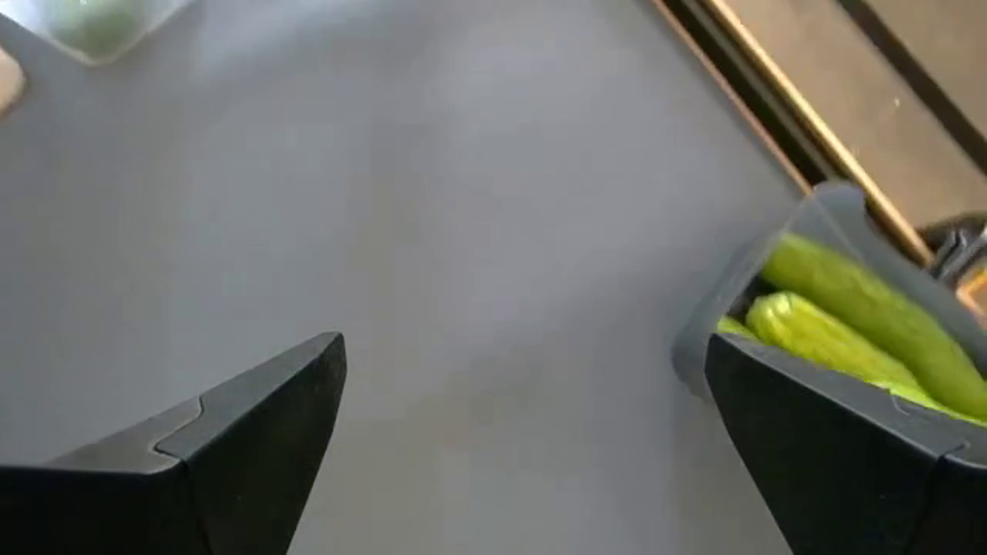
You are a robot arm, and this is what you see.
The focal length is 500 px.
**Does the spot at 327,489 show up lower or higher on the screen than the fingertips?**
lower

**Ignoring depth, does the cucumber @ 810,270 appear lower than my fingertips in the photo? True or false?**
false

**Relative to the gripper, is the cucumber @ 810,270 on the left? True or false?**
false

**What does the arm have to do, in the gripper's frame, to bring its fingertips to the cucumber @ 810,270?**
right by 0.179 m / down by 0.045 m / forward by 0.185 m

